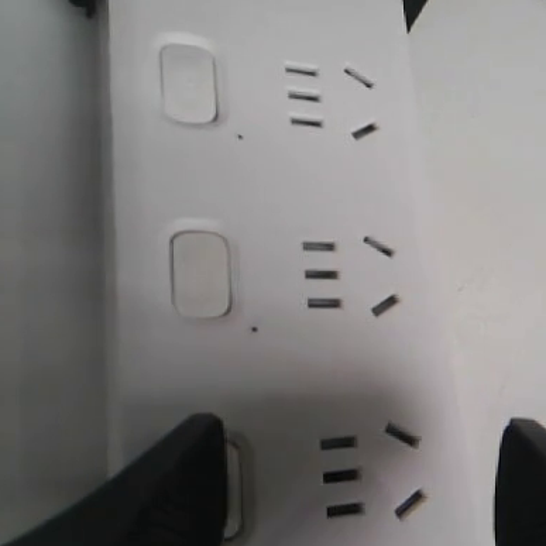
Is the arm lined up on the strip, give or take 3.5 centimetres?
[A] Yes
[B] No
[A] Yes
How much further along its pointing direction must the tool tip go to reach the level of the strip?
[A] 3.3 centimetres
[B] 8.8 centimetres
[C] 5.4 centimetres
[A] 3.3 centimetres
